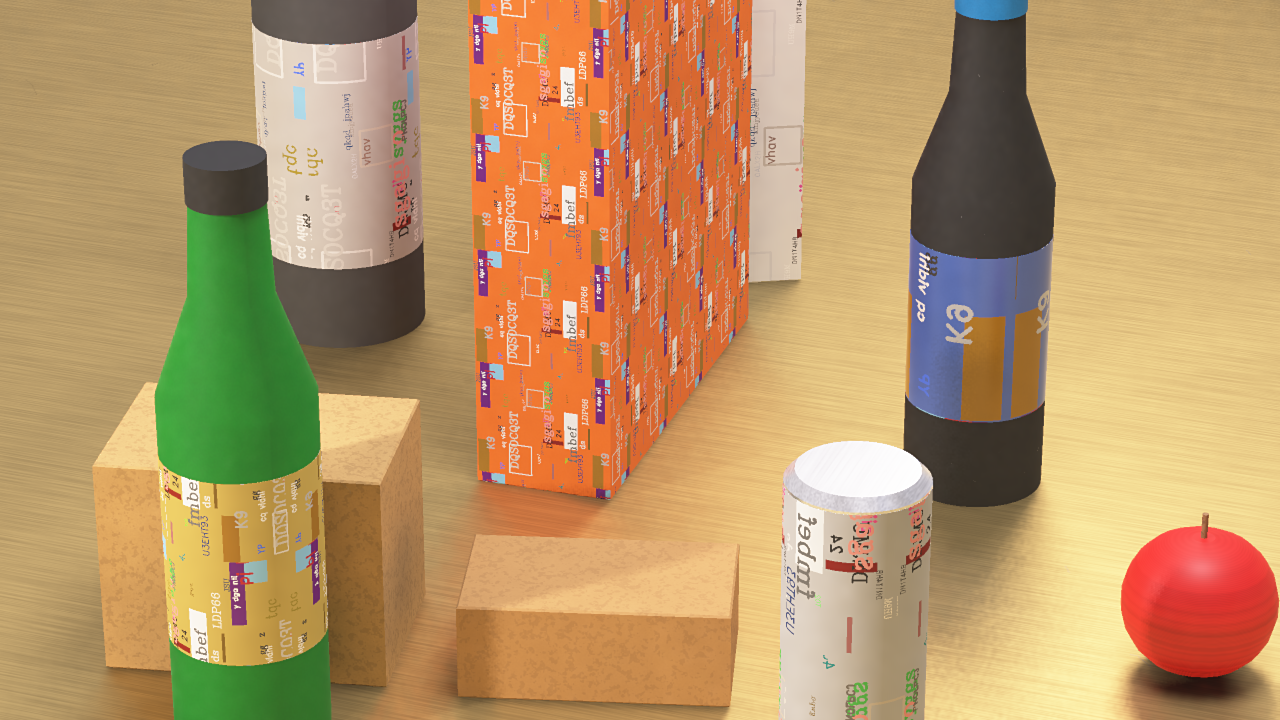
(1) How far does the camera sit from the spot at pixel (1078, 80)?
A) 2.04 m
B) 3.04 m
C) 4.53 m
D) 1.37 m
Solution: A
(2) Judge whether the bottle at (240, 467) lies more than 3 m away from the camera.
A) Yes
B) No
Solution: B
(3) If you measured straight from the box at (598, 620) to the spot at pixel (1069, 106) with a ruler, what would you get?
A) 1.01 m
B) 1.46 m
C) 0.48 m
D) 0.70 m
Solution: D
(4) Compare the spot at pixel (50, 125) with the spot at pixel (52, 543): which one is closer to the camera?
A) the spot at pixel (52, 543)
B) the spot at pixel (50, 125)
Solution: A
